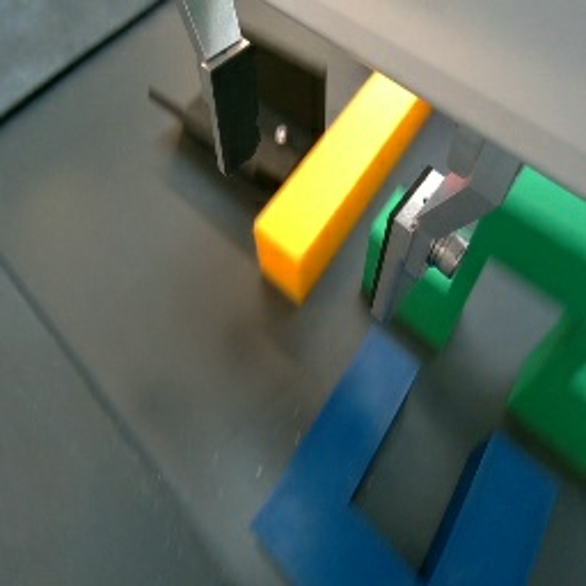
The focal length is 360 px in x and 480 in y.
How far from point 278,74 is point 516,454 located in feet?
0.85

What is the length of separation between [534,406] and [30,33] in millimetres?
487

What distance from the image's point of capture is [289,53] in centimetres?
28.1

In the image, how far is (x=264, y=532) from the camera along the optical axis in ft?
0.53

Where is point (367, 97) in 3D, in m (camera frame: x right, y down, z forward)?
(0.061, -0.110, 0.268)

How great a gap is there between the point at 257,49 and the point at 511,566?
1.005 feet

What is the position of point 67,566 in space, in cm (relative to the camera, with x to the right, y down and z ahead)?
(-9.0, 8.5, 14.6)

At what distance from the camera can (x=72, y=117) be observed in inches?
13.63

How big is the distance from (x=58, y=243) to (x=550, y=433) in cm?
34.6

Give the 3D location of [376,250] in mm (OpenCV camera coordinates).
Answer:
(54, -19, 214)

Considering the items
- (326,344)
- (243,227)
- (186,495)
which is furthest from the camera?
(243,227)

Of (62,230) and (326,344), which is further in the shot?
(62,230)

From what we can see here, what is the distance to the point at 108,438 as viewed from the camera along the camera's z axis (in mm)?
199

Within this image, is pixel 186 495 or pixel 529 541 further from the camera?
pixel 186 495

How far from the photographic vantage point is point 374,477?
7.68 inches

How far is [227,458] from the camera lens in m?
0.20

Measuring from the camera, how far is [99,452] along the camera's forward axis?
19.1 centimetres

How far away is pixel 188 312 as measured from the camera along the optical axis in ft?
0.81

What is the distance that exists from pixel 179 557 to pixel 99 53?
398 mm

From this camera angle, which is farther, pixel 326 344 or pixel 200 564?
pixel 326 344

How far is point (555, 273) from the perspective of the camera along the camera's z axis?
142mm

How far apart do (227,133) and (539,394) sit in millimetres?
185

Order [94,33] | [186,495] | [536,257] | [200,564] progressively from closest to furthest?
1. [536,257]
2. [200,564]
3. [186,495]
4. [94,33]
